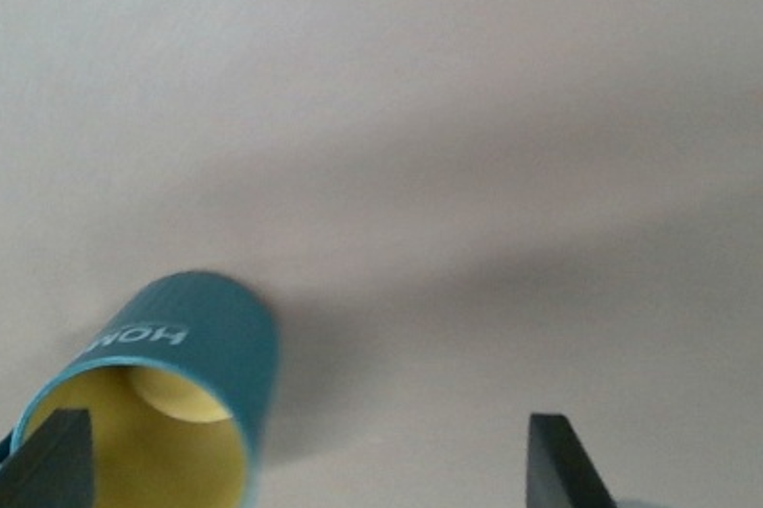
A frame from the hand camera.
if the hand moves 4 centimeters straight ahead, does it still fall short of the cup near (175, 368)
1. Yes 2. No
1. Yes
What lateral offset do the fingertips have to make up to be aligned with the cup near (175, 368)?
1. left 5.4 centimeters 2. right 5.4 centimeters
1. left 5.4 centimeters
